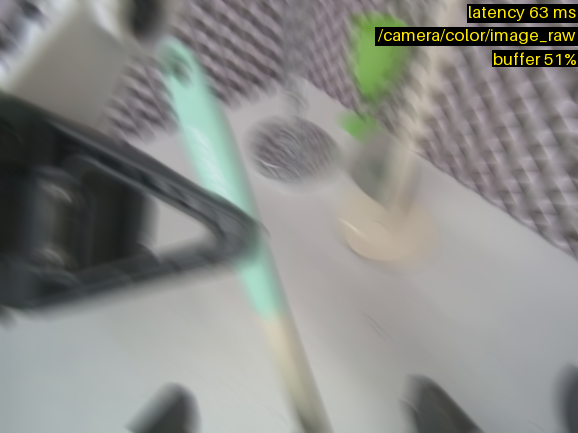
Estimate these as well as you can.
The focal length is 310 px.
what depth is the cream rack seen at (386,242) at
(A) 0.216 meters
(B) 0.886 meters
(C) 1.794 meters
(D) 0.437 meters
(D) 0.437 meters
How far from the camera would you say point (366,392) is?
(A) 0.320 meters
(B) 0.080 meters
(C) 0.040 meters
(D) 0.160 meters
(A) 0.320 meters
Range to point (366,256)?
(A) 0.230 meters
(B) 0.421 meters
(B) 0.421 meters
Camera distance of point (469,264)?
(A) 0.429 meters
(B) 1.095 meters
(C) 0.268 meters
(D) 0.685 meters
(A) 0.429 meters
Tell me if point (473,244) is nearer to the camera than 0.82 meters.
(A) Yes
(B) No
(A) Yes
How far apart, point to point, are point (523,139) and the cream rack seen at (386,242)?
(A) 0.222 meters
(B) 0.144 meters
(A) 0.222 meters
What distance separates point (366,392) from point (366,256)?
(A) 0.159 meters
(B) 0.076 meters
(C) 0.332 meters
(A) 0.159 meters
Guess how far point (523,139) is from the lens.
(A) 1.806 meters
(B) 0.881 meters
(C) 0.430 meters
(C) 0.430 meters
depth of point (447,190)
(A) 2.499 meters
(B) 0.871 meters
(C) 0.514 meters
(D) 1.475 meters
(C) 0.514 meters
